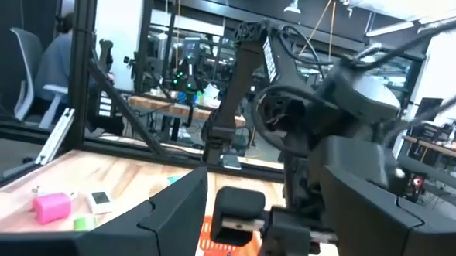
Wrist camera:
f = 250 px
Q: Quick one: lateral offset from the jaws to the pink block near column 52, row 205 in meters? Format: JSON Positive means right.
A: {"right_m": -0.301}
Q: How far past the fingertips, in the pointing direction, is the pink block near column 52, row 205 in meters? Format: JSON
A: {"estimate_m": 0.217}
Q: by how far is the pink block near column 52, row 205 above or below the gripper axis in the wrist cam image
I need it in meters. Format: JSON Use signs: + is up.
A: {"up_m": -0.172}
